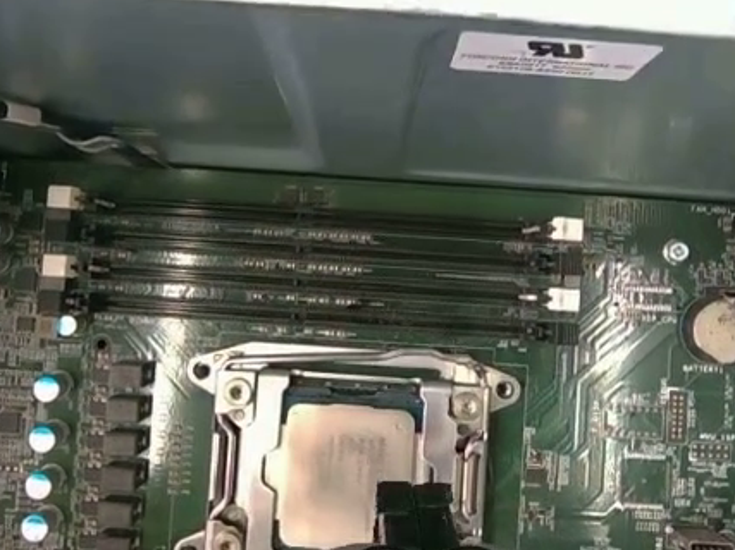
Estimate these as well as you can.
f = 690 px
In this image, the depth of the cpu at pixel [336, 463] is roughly 20.4 centimeters.
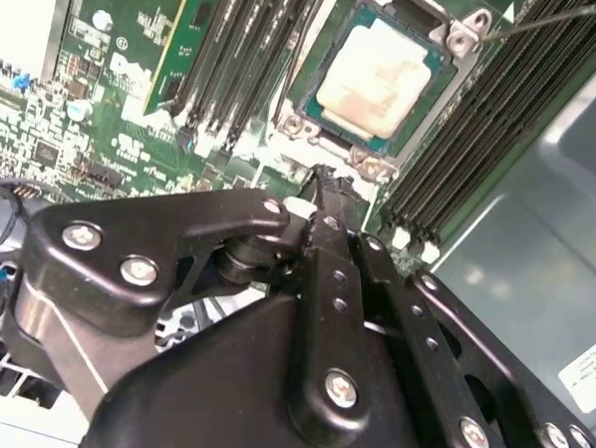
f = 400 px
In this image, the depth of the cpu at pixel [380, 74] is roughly 17.9 centimeters.
